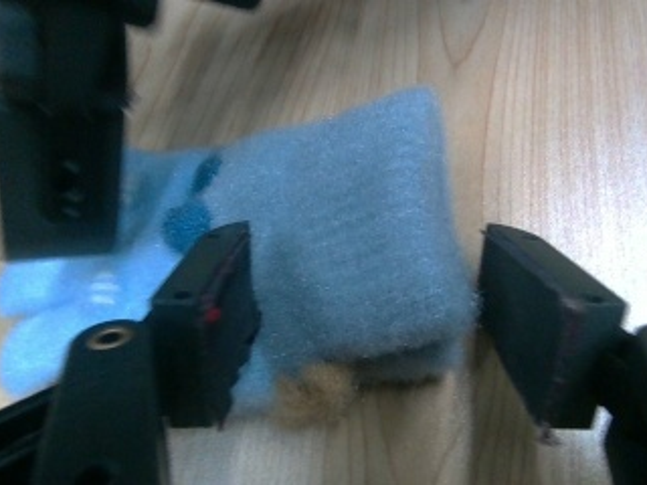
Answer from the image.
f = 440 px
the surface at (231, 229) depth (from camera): 9.1 cm
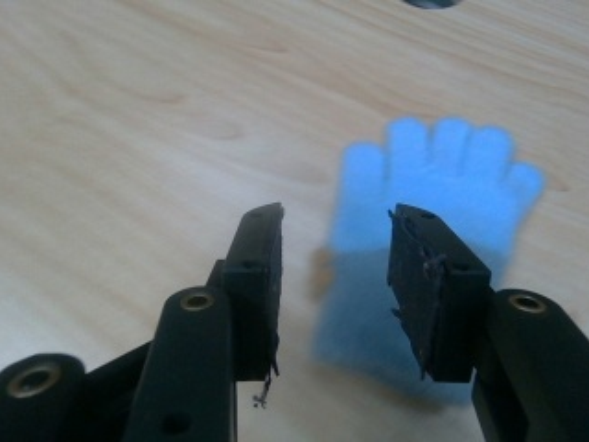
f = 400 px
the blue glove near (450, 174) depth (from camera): 17.7 cm
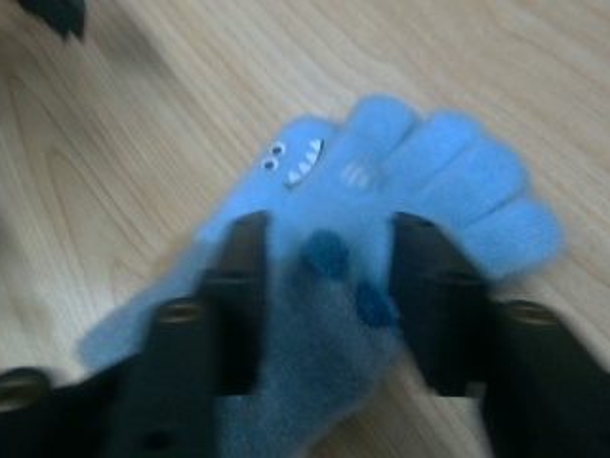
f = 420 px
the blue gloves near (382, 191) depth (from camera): 12.6 cm
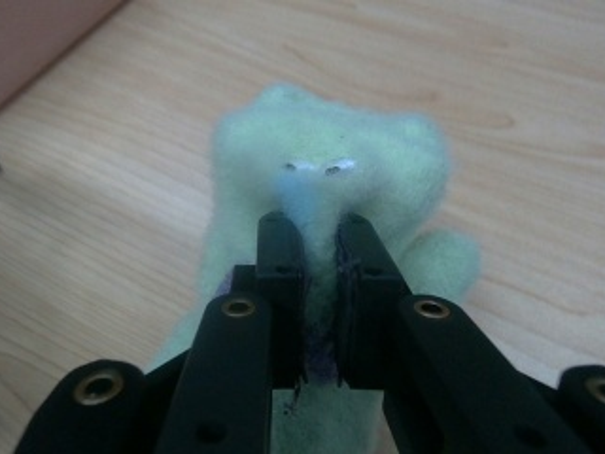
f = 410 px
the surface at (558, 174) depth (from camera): 21.1 cm
